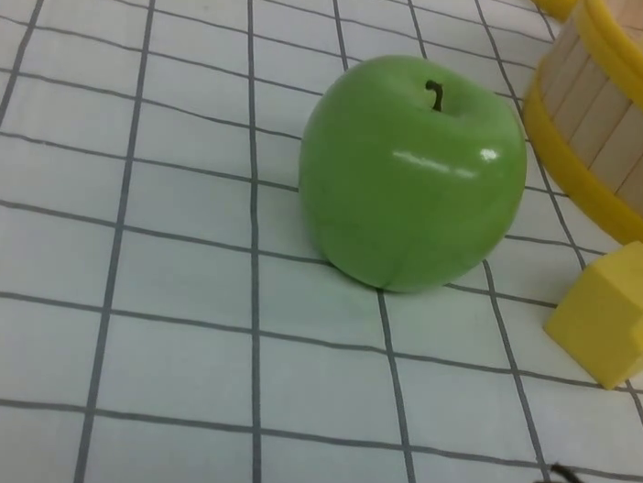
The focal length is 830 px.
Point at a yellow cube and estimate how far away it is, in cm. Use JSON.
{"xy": [628, 308], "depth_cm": 28.7}
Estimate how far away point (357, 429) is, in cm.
25.7
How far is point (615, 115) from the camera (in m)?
0.359
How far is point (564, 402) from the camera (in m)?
0.293
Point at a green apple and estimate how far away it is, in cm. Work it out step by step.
Location: (412, 143)
Edges: (356, 277), (458, 74)
Size in pixels = sqrt((458 - 356)**2 + (277 - 74)**2) = 227 px
True size ~ 7.7 cm
Distance from the camera = focal length * true size / size in pixels = 830 * 7.7 / 227 = 28.2 cm
